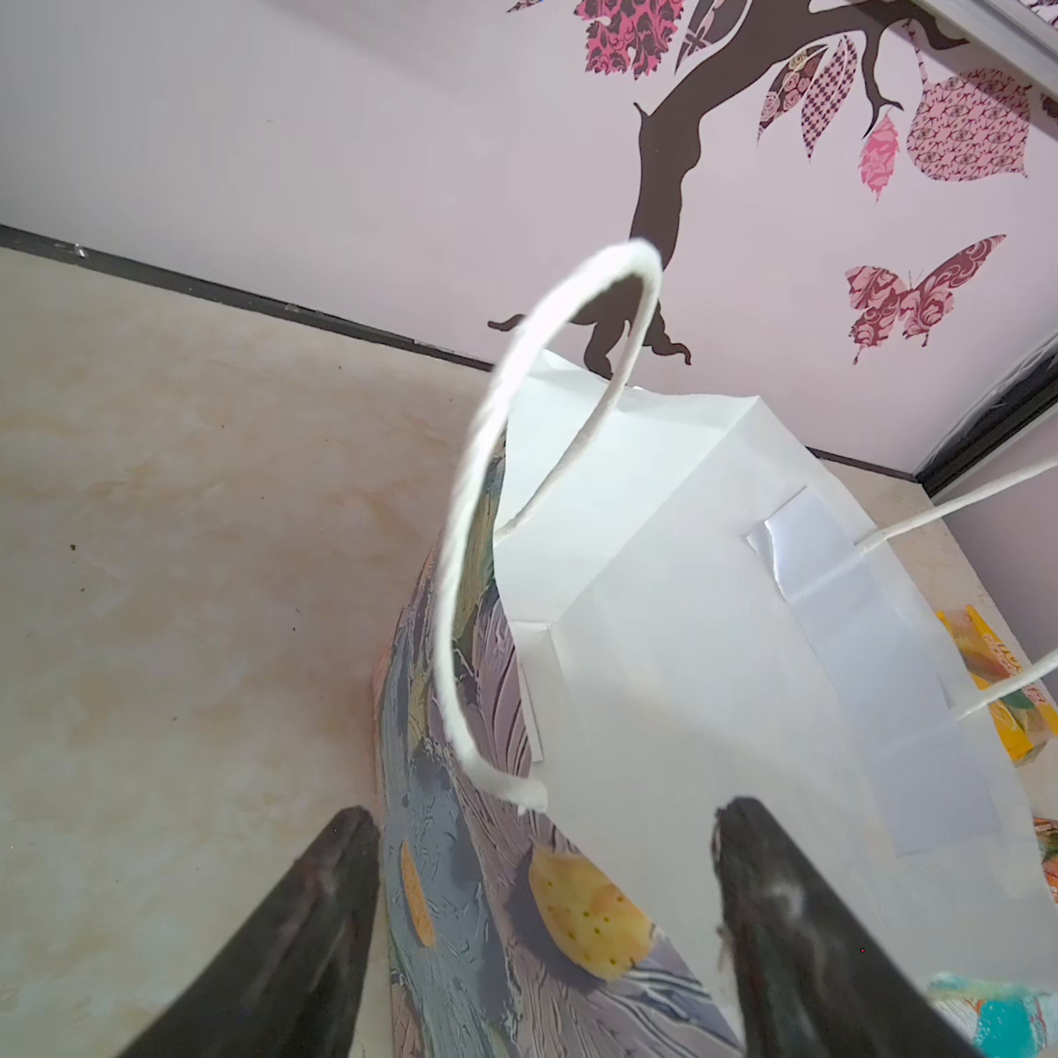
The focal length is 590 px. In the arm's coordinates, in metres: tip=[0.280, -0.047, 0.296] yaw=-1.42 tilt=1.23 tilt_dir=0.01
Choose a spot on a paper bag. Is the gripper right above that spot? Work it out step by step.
Paper bag: at (679, 642)
Going straight down, the gripper lands at: (328, 1007)
Error right in the image: about 0.123 m
Error up in the image: about 0.125 m
Image right, in the arm's axes = (cos(yaw), sin(yaw)) = (cos(-1.42), sin(-1.42)) = (0.150, -0.989)
Image up, in the arm's axes = (-sin(yaw), cos(yaw)) = (0.989, 0.150)
Move = error right * image right + error up * image up = 0.123 * (0.150, -0.989) + 0.125 * (0.989, 0.150) = (0.142, -0.103) m
New position = tip + move = (0.280, -0.047) + (0.142, -0.103) = (0.422, -0.150) m
Distance to move = sqrt(0.142^2 + (-0.103)^2) = 0.175 m
Lined up (within 0.02 m)? 0.175 >= 0.02, so no
